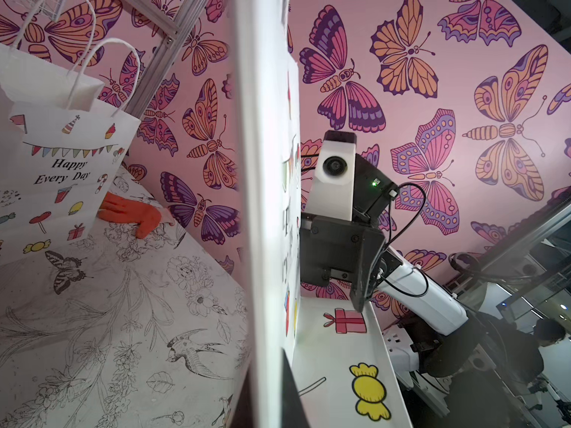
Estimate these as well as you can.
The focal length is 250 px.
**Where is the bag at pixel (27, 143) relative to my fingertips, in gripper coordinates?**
282 millimeters left / 30 millimeters up / 235 millimeters forward

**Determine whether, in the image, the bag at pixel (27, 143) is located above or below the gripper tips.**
Above

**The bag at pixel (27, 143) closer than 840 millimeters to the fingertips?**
Yes

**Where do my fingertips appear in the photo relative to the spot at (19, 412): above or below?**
Above

